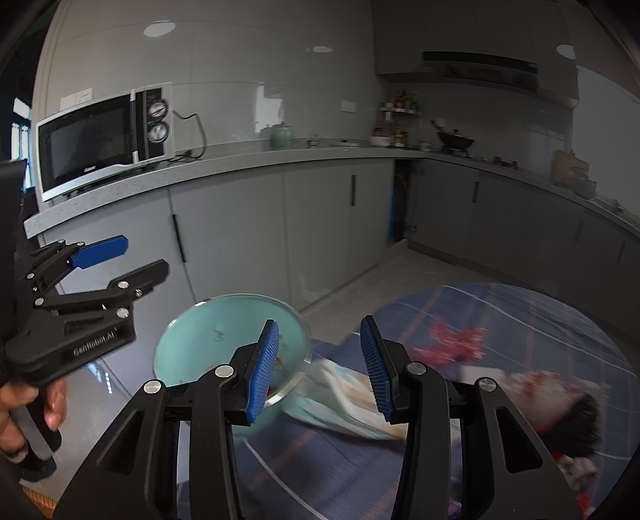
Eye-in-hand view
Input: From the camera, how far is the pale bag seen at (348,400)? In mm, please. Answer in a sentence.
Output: The distance from the camera to the pale bag seen at (348,400) is 169mm.
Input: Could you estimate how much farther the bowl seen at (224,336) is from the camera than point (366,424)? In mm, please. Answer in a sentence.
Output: Seen from the camera, the bowl seen at (224,336) lies further off than point (366,424) by about 253mm.
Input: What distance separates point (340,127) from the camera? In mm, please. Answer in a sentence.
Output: From the viewpoint of this photo, point (340,127) is 1669mm away.
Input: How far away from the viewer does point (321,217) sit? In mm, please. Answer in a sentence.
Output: From the lens, point (321,217) is about 1026mm away.
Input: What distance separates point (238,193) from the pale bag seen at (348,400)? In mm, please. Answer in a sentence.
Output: Between point (238,193) and the pale bag seen at (348,400), the distance is 687mm.
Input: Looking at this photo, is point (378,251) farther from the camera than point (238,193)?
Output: Yep.
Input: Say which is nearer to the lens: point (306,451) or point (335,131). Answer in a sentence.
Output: Of point (335,131) and point (306,451), the one nearer the lens is point (306,451).
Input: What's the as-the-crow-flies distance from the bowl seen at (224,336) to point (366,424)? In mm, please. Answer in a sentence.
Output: The actual distance between the bowl seen at (224,336) and point (366,424) is close to 324mm.
